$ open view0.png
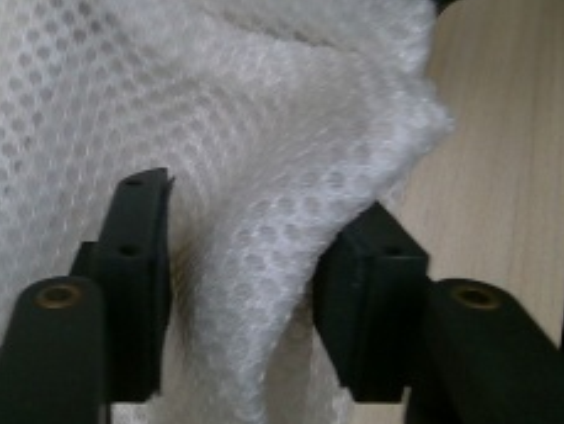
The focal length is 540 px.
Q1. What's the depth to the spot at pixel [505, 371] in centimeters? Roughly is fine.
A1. 6

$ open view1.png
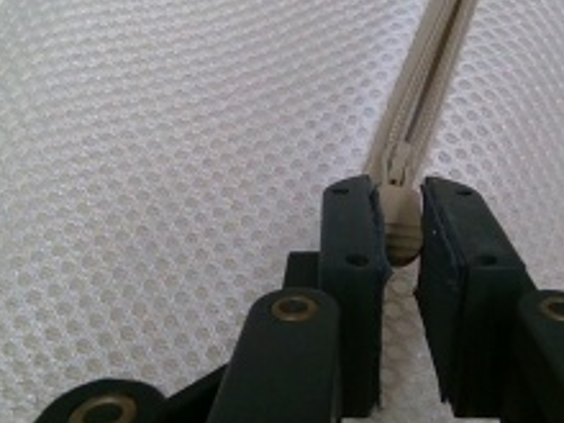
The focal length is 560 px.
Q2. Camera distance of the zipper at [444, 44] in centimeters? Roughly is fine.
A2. 15

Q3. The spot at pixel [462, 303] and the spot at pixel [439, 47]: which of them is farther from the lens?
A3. spot at pixel [439, 47]

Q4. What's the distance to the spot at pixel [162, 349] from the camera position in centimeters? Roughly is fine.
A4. 12

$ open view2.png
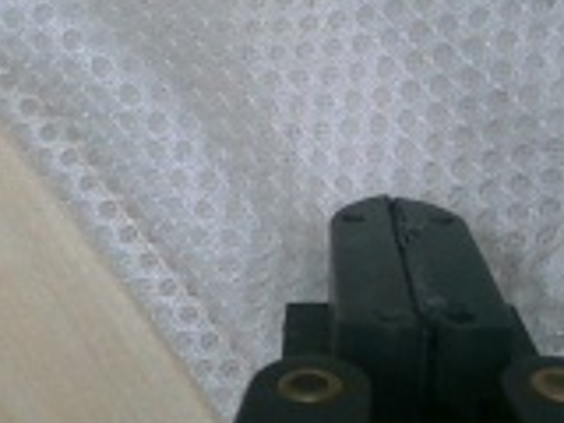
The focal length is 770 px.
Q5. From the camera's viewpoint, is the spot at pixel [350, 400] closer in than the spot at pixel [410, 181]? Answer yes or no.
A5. yes

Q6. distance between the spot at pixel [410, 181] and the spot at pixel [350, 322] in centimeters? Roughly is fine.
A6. 3

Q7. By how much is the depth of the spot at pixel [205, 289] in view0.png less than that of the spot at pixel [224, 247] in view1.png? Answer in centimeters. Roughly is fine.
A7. 5

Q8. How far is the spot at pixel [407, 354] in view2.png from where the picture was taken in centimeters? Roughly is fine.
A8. 7

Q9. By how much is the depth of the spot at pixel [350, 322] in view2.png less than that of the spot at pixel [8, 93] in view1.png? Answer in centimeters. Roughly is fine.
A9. 8

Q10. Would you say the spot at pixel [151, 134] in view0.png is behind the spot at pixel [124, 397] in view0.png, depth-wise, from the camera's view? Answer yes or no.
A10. yes

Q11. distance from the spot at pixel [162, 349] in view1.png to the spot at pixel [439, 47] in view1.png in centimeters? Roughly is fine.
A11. 11

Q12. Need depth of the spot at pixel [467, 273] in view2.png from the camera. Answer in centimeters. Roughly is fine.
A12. 8

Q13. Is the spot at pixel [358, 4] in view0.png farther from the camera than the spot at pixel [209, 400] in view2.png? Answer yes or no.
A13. no

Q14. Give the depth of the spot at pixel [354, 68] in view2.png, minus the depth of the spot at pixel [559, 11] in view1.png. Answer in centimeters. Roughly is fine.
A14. -6

